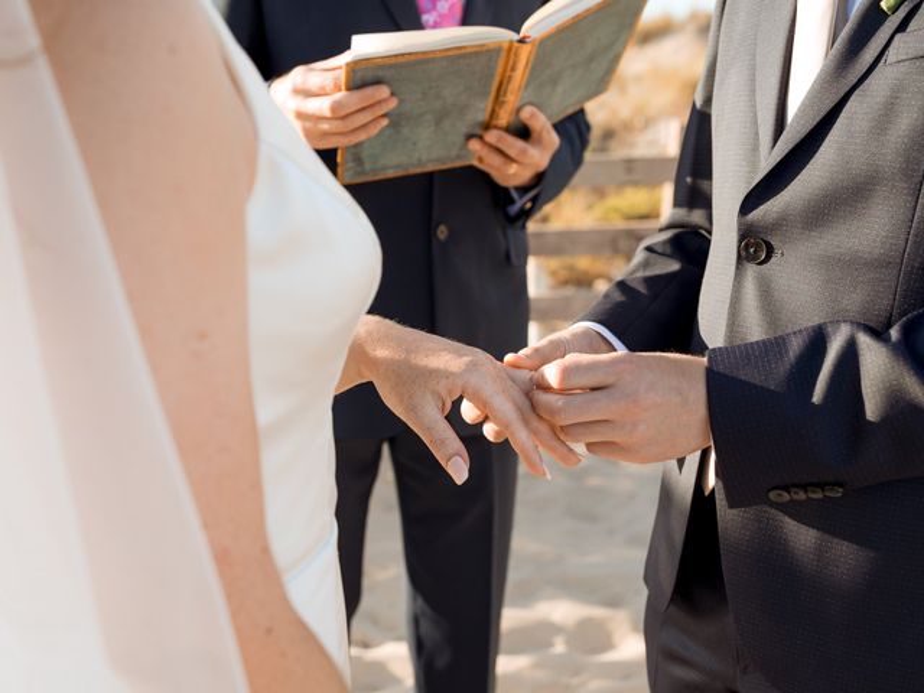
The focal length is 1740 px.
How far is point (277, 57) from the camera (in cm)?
176.4
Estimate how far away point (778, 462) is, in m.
1.377
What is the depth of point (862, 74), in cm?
137.5
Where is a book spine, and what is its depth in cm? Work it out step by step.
Location: (510, 84)
Edge pixels: (495, 127), (526, 41)
Size in the image = √((526 - 495)² + (127 - 41)²) = 91 px
Physical size ≈ 9.0 cm
Distance = focal length · physical size / size in the image = 1740 · 9.0 / 91 = 172.1 cm
